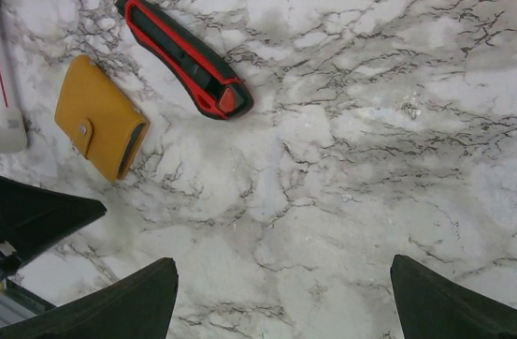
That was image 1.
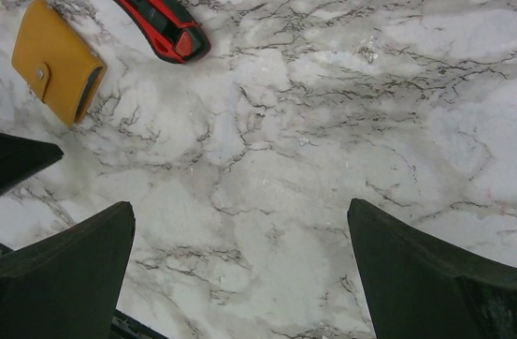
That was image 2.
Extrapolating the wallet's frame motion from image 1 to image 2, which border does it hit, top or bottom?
top

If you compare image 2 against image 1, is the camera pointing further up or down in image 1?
up

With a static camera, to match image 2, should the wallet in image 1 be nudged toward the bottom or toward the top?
toward the top

